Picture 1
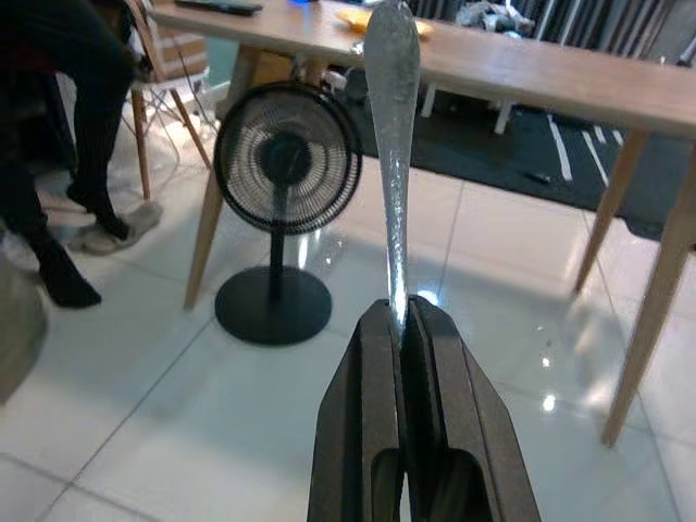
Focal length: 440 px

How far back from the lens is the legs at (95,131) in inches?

45.5

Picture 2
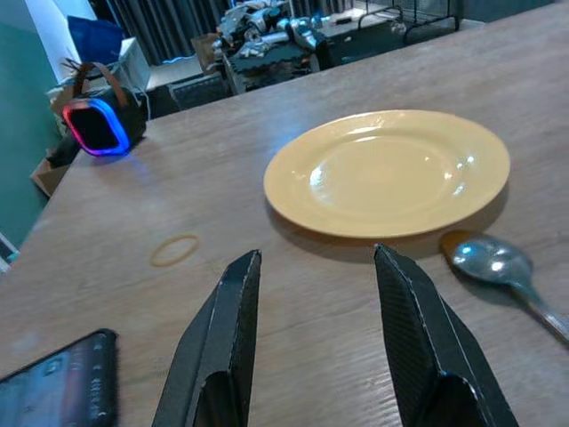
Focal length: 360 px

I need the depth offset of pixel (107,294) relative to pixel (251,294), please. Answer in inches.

8.0

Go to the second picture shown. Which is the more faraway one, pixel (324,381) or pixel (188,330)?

pixel (324,381)

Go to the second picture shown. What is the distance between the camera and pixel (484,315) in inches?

7.9

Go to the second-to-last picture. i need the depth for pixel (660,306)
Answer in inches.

31.4

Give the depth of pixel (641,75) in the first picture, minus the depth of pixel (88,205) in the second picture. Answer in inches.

18.3

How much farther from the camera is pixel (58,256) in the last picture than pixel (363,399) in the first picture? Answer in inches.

11.4

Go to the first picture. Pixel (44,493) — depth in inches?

29.8

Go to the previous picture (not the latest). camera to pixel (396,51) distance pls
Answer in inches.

4.4

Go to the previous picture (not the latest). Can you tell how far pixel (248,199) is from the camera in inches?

36.4

